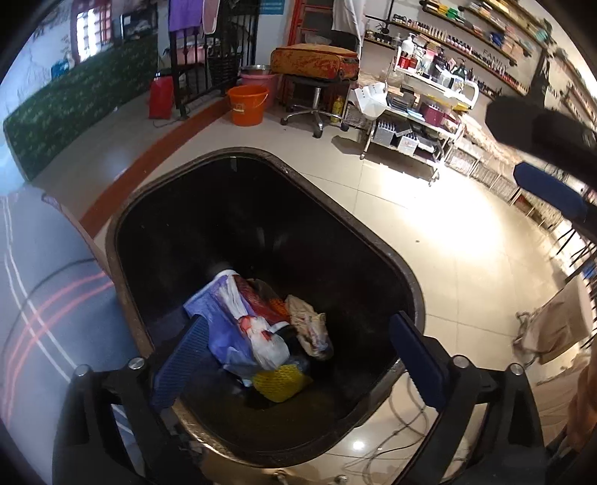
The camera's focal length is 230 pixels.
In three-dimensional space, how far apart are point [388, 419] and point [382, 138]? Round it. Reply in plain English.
Looks like 139 cm.
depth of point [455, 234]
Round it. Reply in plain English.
It's roughly 108 cm from the lens.
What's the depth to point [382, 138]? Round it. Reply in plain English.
About 119 cm.
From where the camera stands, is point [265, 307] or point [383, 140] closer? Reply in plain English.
Point [265, 307] is the nearer one.
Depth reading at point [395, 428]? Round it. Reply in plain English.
Maybe 53 cm.
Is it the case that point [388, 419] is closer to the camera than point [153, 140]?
Yes
